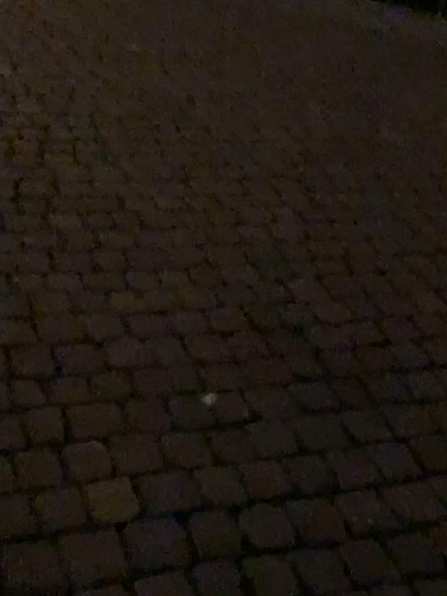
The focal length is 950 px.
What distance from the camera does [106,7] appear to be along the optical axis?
4.61m

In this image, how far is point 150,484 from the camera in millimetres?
1850

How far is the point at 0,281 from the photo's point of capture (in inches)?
93.1

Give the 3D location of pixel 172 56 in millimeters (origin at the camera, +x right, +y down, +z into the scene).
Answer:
(-230, -1093, 4214)

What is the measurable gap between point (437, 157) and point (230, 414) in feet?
6.34

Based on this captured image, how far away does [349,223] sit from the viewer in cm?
296

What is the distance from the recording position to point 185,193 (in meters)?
2.98

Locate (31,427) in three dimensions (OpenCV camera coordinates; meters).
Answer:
(-0.38, 0.26, 1.93)

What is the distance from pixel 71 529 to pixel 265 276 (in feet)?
3.49

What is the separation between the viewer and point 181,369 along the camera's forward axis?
2.18m

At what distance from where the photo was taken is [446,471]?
2.02 m

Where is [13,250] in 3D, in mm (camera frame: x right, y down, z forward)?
(-553, -125, 2501)

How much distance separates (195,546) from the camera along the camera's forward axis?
173cm

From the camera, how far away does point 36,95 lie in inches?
138

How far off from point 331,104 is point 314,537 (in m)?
2.57
